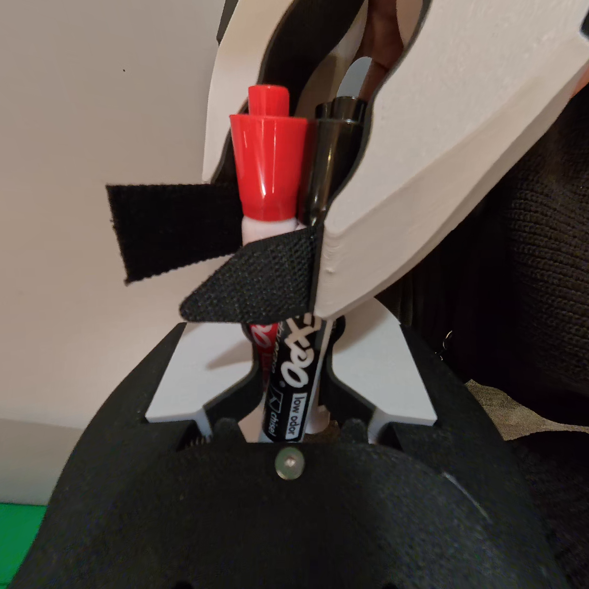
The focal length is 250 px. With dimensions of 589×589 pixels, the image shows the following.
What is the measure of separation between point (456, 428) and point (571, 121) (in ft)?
0.76

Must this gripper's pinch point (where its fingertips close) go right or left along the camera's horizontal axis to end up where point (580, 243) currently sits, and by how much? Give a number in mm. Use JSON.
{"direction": "right", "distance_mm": 178}

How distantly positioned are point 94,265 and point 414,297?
0.28 m

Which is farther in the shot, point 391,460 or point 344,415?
point 344,415

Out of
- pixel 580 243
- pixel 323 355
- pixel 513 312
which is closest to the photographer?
pixel 323 355

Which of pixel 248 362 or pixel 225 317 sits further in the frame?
pixel 248 362

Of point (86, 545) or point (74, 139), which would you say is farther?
point (74, 139)

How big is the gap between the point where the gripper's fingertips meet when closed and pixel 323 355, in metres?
0.07

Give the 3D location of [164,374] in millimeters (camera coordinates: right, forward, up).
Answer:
(-38, 73, -24)

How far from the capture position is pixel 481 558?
0.04 m

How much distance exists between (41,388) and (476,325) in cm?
35.8

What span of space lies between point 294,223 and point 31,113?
0.17m

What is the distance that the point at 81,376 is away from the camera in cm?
18.1

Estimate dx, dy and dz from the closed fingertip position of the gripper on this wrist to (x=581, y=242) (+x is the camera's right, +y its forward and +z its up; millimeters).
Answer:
(178, 7, 23)

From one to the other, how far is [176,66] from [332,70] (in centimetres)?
9.9

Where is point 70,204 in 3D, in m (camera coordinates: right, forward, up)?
(-0.131, 0.145, 0.053)

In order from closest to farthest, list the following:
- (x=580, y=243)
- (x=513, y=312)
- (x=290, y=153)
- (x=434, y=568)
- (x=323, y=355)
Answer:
(x=434, y=568)
(x=290, y=153)
(x=323, y=355)
(x=580, y=243)
(x=513, y=312)

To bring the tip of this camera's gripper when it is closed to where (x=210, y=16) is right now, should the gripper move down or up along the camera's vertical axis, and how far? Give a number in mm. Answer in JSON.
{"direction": "up", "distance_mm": 133}

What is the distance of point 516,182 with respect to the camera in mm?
172

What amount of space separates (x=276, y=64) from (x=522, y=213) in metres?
0.19

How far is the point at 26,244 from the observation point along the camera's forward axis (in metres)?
0.15

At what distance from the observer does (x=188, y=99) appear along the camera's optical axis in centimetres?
13.7

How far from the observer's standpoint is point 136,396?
67 mm

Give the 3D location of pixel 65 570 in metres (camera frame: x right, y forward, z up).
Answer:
(-0.035, 0.038, -0.042)

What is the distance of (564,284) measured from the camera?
154mm

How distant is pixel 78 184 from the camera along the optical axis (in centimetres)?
14.2

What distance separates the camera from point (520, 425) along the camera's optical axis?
1203 millimetres
